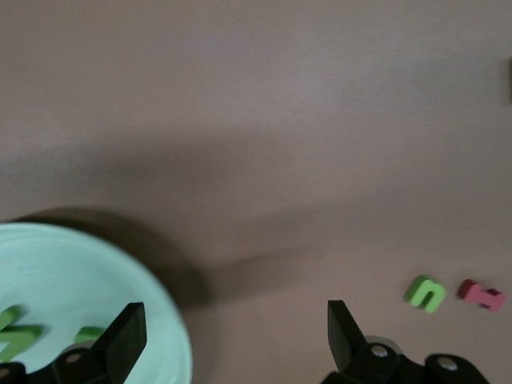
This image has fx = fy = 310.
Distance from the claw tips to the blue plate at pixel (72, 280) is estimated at 13 cm.
